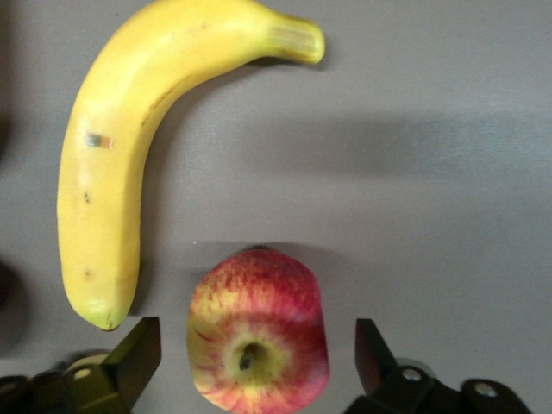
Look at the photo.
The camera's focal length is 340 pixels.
**Compare the banana at (141, 143) with the point at (32, 375): which one is closer to the camera? If it isn't there, say "none".**
the banana at (141, 143)

**Please report the distance between the lens and the point at (257, 103). A rough figure will do. Don't use digits.**
eighteen centimetres

**Which of the point at (460, 15) or the apple is the shorter distance from the camera? If it isn't there, say "none".**
the apple

**Depth of the point at (443, 388) from the viewer? A rough figure will do. Don't use digits.**
eleven centimetres

